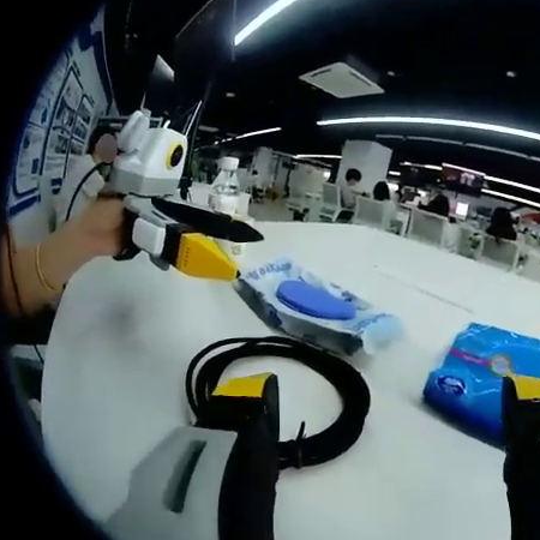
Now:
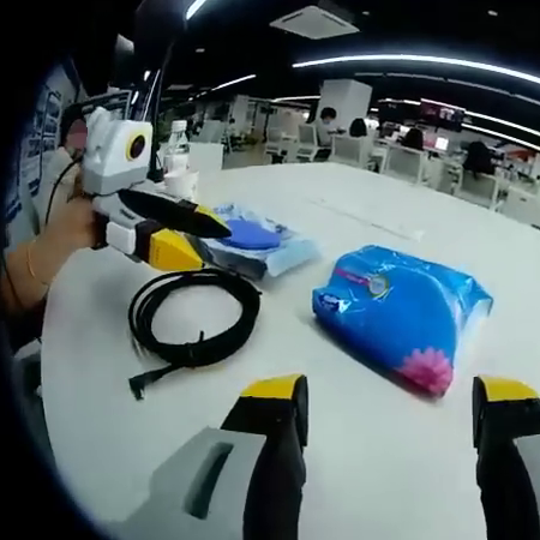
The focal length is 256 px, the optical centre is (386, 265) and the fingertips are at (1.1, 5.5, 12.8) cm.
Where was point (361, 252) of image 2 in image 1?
[478, 332]
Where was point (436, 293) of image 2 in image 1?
out of view
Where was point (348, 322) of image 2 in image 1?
[476, 404]
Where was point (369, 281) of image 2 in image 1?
[490, 361]
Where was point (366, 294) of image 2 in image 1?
[489, 374]
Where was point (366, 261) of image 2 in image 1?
[484, 341]
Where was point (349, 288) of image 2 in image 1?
[467, 369]
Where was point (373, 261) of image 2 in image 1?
[491, 341]
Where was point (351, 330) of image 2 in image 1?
[479, 413]
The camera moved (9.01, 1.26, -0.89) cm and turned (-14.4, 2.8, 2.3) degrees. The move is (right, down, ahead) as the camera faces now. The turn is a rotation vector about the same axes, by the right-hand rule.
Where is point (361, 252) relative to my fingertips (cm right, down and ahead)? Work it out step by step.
In image 1: (478, 332)
Lens distortion: small
With the camera's turn undone = (478, 332) rotated by (14.4, -2.8, -2.3) degrees = (463, 262)
Shift in x = 463 − 361 = 102 px
Pixels from centre = 463 − 386 = 77 px
Depth = (focal length × move right − pixels from centre × move ahead) / shift = (256 × 9.01 − 77 × (-0.89)) / 102 = (2306.56 − (-68.53)) / 102 = 2375.09 / 102 = 23.3 cm
Right of the camera = (x − centre x) × depth / focal length = (361 − 386) × 23.3 / 256 = -2.3 cm
Down from the camera = (y − centre y) × depth / focal length = (252 − 265) × 23.3 / 256 = -1.2 cm
Offset = (right, down, depth) − fingertips = (-2.3, -1.2, 23.3) − (1.1, 5.5, 12.8) = (-3.4, -6.7, 10.5) cm
Between the fingers? no
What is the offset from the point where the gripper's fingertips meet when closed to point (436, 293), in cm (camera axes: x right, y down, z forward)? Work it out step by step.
In image 1: out of view, so can't triangulate
Depth by eye ≈ 17.9 cm
Right of the camera = (x − centre x) × depth / focal length = (436 − 386) × 17.9 / 256 = 3.5 cm
Down from the camera = (y − centre y) × depth / focal length = (293 − 265) × 17.9 / 256 = 2.0 cm
Offset = (right, down, depth) − fingertips = (3.5, 2.0, 17.9) − (1.1, 5.5, 12.8) = (2.4, -3.5, 5.1) cm
Between the fingers? no
